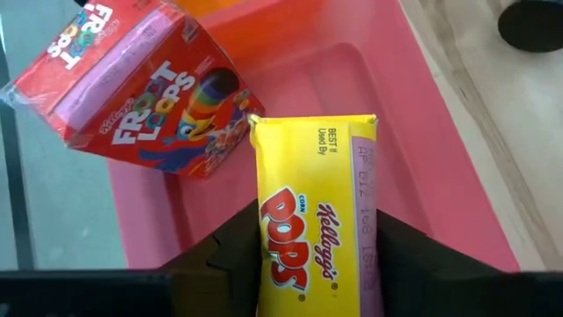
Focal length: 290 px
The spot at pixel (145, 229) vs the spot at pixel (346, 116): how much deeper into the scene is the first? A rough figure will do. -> 11 cm
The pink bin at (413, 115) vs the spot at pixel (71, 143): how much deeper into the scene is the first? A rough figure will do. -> 10 cm
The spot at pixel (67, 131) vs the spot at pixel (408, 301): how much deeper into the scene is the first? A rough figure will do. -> 4 cm
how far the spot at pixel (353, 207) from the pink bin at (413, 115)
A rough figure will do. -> 16 cm
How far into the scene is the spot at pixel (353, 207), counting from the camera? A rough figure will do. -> 7 cm
